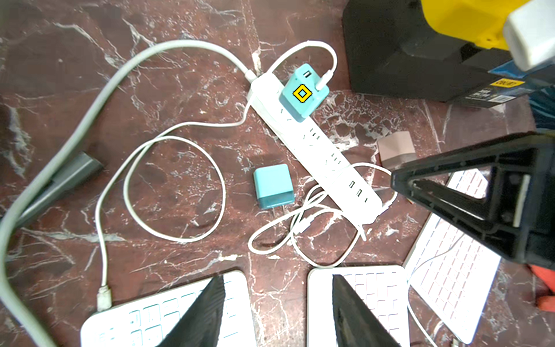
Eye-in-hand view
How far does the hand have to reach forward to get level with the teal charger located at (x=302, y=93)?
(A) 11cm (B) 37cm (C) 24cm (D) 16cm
D

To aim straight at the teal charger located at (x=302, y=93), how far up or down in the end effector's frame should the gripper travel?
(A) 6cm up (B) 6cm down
A

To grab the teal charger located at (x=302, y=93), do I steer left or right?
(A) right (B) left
A

